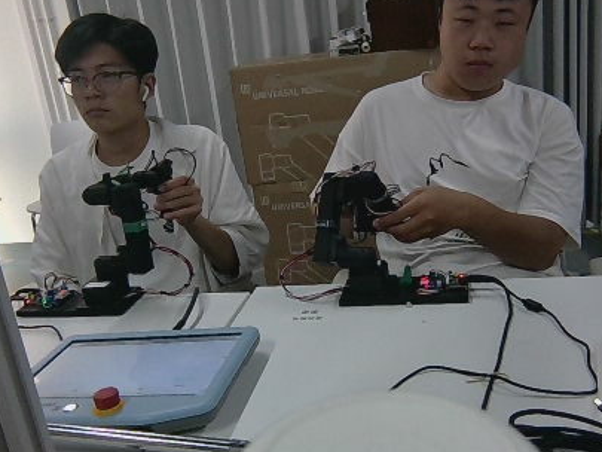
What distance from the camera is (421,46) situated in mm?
2703

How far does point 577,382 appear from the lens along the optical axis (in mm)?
783

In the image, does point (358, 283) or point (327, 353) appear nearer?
point (327, 353)

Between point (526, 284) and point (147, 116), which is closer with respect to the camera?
point (526, 284)

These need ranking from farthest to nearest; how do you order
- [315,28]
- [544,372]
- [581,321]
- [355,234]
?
1. [315,28]
2. [355,234]
3. [581,321]
4. [544,372]

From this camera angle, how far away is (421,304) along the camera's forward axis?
1.036 m

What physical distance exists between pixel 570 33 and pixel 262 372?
2.625m

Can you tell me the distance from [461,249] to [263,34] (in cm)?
214.5

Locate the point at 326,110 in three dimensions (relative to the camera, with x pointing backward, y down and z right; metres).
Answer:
(-2.818, -0.465, 0.103)

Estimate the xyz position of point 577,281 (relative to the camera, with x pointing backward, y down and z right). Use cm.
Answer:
(-104.0, 8.5, 42.3)

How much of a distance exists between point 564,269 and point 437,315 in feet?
1.747

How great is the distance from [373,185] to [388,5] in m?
1.709

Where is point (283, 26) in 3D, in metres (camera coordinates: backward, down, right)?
(-3.192, -0.908, -0.080)

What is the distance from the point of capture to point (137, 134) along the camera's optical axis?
1.439m

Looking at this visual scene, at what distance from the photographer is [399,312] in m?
1.012

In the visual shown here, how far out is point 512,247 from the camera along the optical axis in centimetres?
129.0

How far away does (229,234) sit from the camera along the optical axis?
147.0 cm

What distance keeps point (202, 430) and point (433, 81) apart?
0.942 m

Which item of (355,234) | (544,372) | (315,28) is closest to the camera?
(544,372)

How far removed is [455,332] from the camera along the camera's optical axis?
3.068 ft

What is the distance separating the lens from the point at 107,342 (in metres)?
0.982

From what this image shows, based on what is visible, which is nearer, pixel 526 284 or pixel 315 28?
pixel 526 284

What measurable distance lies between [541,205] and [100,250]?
88.8 cm
